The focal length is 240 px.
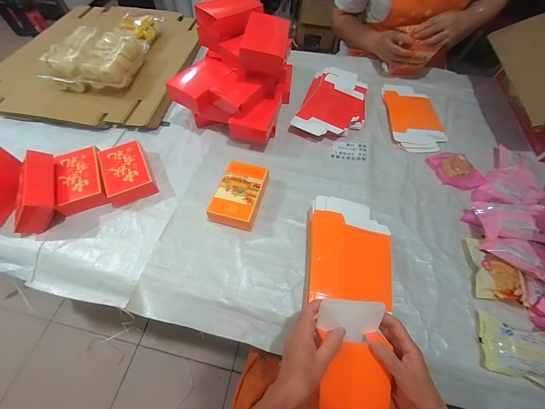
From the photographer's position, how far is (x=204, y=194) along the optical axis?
0.605m

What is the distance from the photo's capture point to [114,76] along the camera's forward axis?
0.700 metres

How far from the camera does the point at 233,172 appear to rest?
1.905 ft

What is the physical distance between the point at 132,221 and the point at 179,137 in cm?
28.4

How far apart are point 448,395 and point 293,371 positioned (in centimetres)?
33.8

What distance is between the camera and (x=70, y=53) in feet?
2.370

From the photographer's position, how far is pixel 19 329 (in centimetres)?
103.9

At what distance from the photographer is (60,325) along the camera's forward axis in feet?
3.396

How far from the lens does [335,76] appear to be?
0.824m

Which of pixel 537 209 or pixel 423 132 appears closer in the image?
pixel 537 209

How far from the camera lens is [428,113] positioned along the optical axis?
0.775 metres

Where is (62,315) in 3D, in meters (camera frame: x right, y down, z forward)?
(-0.912, 0.483, 1.053)

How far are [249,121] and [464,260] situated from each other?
1.940 feet

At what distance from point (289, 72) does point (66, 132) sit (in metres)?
0.710

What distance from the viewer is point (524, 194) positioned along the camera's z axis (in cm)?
60.5

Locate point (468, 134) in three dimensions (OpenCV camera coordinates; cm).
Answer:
(64.5, -22.9, 79.5)

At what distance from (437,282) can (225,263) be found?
44.9 cm

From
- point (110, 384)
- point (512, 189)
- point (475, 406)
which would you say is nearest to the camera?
point (475, 406)

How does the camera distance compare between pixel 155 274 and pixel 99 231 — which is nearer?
pixel 155 274

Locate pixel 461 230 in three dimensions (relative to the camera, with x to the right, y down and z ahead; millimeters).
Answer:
(449, 62, 574)

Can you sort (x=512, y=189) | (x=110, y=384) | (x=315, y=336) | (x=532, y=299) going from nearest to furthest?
(x=315, y=336) → (x=532, y=299) → (x=512, y=189) → (x=110, y=384)

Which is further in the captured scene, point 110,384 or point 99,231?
point 110,384

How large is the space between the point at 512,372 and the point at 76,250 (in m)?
0.872
